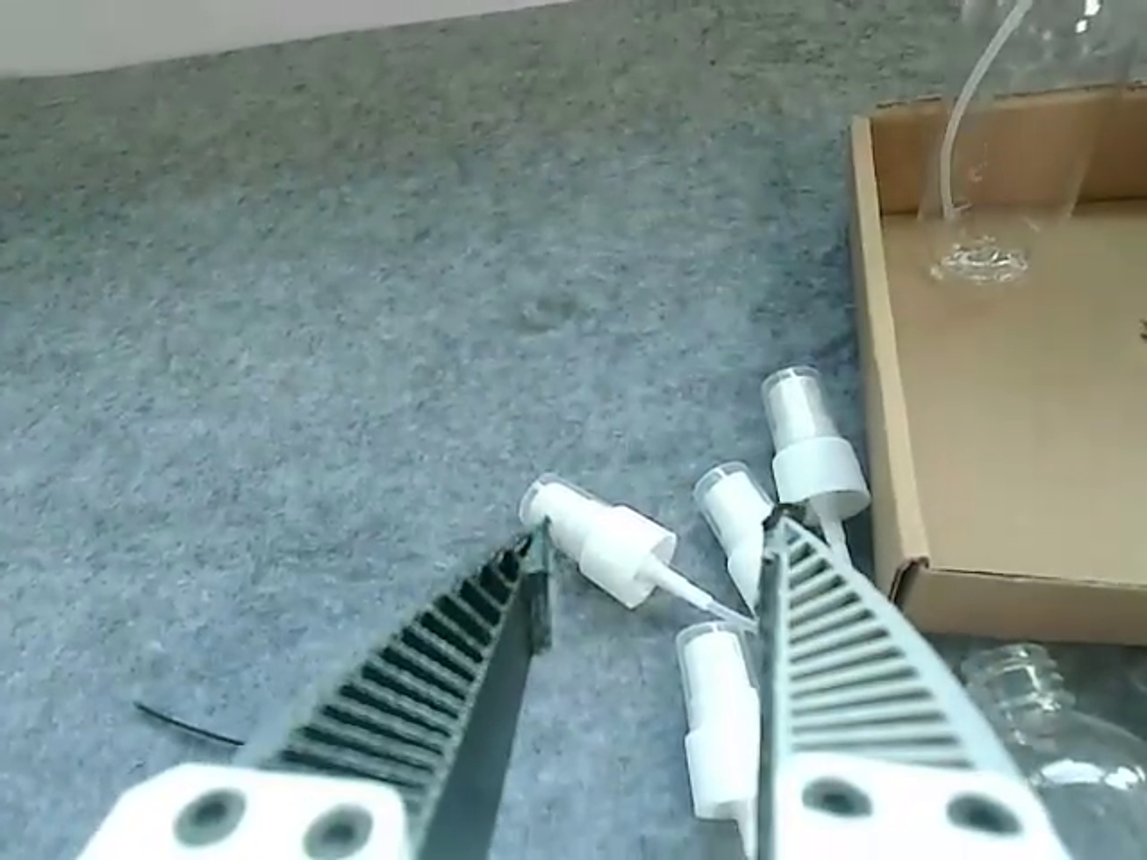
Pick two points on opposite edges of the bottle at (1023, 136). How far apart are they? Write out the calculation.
True size ≈ 4.4 cm
Edges: (941, 120), (1093, 151)
Apparent size = √((1093 − 941)² + (151 − 120)²) = 155 px
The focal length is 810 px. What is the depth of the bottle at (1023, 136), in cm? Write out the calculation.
Distance = focal length × true size ÷ apparent size = 810 × 4.4 ÷ 155 = 23.0 cm
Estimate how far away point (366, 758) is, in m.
0.084
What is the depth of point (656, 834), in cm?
19.1
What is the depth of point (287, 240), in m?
0.337
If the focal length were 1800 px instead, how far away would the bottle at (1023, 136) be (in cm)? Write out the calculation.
Distance = focal length × true size ÷ apparent size = 1800 × 4.4 ÷ 155 = 51.1 cm
